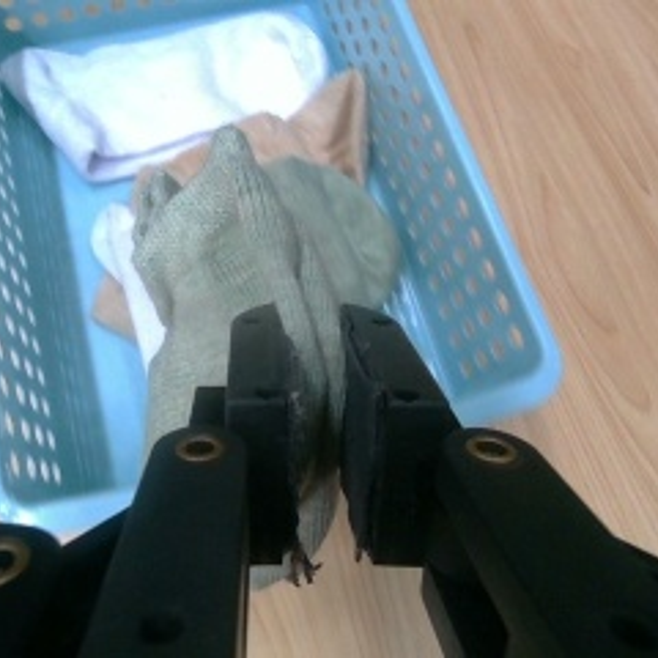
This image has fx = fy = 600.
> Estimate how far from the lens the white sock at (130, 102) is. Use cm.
Roughly 33.2 centimeters
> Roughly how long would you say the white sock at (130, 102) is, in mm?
Roughly 164 millimeters
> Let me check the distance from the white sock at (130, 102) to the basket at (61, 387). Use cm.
Roughly 16.3 centimeters
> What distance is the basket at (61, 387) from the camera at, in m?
Roughly 0.289 meters
